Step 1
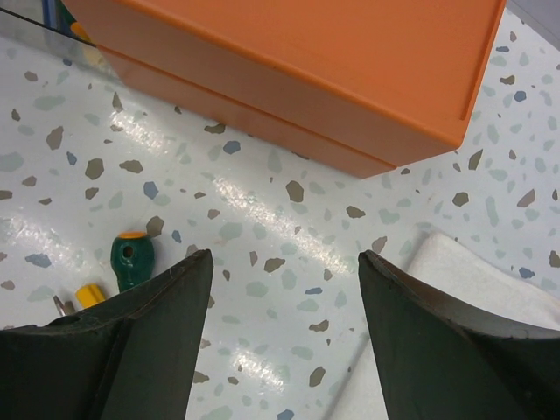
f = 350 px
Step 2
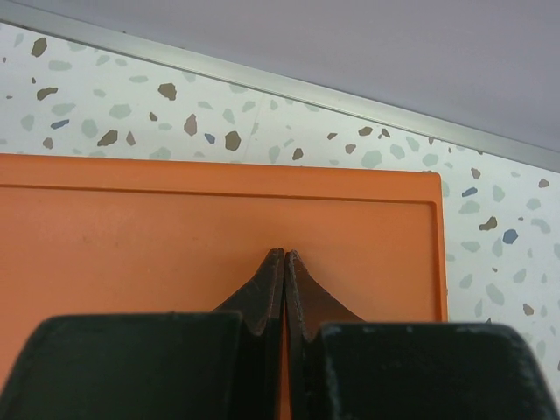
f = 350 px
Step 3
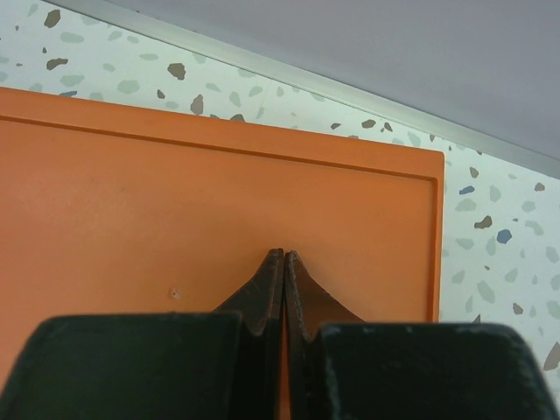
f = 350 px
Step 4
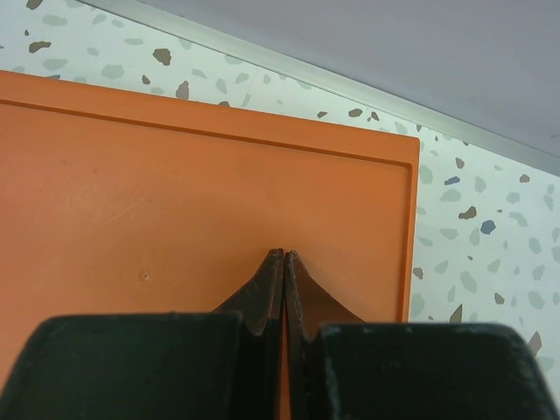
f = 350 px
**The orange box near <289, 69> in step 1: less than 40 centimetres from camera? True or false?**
True

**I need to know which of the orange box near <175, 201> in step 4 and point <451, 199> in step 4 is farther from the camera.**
Point <451, 199> in step 4

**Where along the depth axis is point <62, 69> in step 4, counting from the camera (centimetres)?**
30.7 centimetres

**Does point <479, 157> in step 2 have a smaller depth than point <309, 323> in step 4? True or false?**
False

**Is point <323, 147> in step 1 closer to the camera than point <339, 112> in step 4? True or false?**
True

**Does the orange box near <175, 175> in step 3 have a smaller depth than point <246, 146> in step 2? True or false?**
True

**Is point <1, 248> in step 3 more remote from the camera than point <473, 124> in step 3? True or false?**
False

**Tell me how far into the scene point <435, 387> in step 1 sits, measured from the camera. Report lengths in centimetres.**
7.3 centimetres

